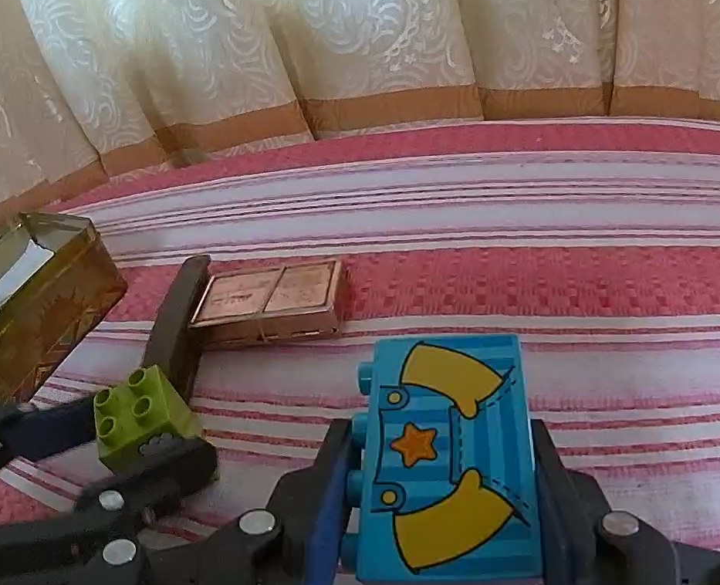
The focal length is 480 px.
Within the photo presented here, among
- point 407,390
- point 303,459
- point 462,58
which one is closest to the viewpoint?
point 407,390

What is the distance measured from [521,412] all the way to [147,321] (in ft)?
0.73

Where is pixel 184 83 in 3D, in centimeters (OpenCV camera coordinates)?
(-16.9, -19.2, 39.0)

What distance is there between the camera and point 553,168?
28.4 centimetres

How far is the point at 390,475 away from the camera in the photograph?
9.7cm

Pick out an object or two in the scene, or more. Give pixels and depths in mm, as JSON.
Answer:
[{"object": "turquoise brick", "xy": [449, 458], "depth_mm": 97}]

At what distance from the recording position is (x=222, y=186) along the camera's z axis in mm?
377

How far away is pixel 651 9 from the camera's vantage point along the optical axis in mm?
263

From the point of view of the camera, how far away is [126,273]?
30.7 centimetres

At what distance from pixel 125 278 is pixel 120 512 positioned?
0.755 ft

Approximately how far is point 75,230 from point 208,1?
0.671 ft

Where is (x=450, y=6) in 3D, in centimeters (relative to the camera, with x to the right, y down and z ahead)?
(6.0, -21.7, 30.7)

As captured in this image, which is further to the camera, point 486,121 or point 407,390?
point 486,121

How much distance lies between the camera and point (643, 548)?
60 mm

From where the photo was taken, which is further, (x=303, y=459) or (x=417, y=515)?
(x=303, y=459)

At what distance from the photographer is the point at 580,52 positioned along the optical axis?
0.31 meters

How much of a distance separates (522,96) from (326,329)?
0.27m

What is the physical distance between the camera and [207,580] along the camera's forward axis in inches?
2.50
